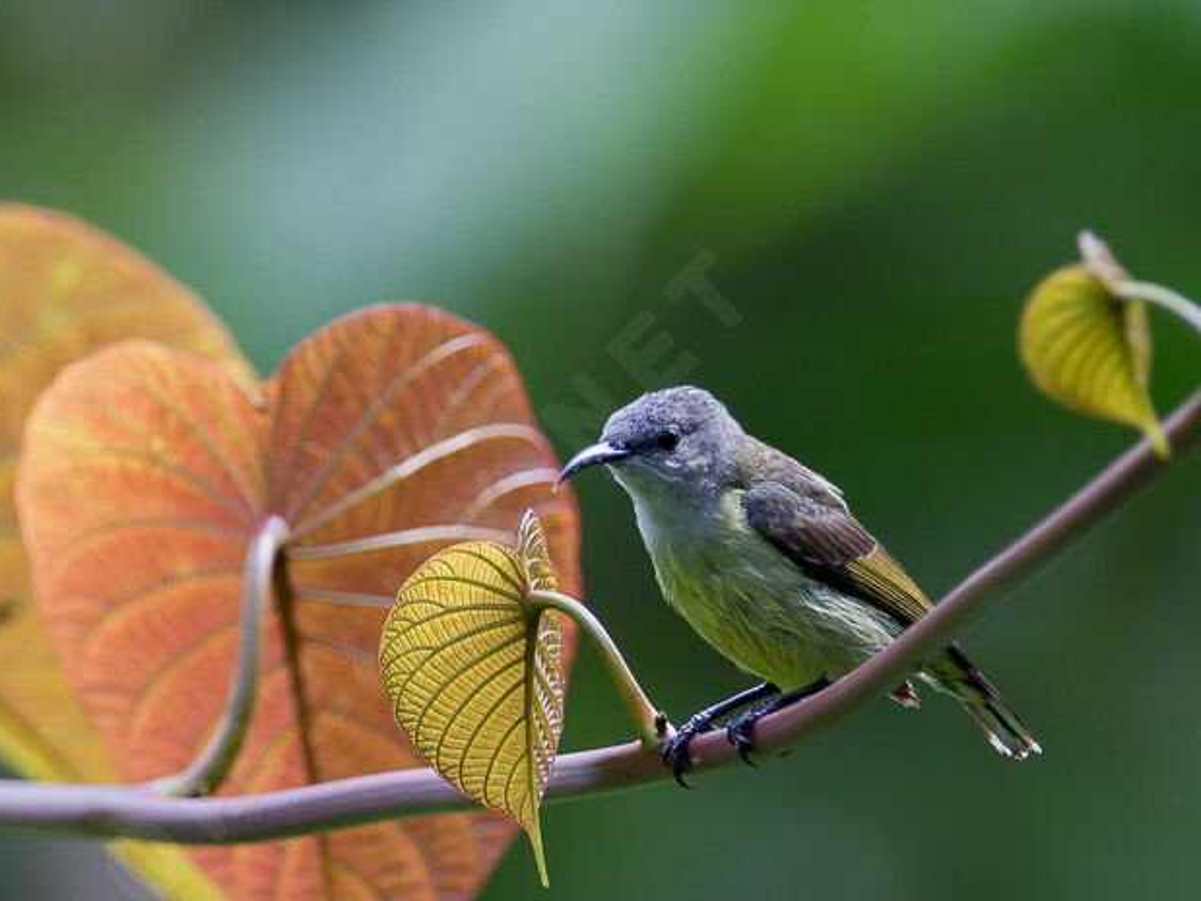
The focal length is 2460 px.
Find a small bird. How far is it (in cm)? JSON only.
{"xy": [769, 566], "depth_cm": 42.6}
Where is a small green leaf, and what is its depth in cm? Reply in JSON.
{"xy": [482, 674], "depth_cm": 36.3}
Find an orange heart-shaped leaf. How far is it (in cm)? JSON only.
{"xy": [356, 534], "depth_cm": 46.9}
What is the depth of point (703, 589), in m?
0.420
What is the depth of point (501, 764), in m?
0.357
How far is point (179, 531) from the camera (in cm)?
48.6
